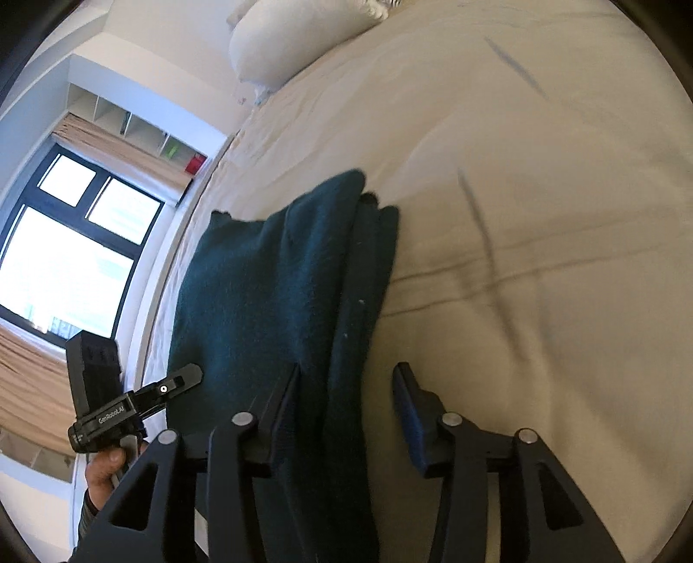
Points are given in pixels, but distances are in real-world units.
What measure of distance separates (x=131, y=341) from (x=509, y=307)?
228.9cm

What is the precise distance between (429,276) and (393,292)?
0.076 feet

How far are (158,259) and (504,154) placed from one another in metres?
2.211

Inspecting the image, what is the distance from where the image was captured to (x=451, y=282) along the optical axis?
0.131 meters

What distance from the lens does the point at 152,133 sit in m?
1.526

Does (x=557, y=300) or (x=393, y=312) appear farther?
(x=393, y=312)

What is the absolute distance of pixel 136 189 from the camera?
172.7cm

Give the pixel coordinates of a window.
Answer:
(65, 251)

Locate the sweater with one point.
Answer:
(269,295)

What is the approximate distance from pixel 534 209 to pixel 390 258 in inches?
3.53

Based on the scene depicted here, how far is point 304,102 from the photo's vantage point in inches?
19.19

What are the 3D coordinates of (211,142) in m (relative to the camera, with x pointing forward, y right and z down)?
(1.614, -1.062, -1.243)

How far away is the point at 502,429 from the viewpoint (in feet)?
0.294

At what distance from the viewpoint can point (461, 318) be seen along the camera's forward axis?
0.397ft

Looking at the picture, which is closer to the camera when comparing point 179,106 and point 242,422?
point 242,422

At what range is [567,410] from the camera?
0.242ft

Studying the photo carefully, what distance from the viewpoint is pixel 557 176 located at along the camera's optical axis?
104mm

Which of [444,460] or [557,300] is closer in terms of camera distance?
[444,460]

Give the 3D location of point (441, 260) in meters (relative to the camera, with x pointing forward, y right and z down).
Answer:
(0.139, 0.051, -0.023)
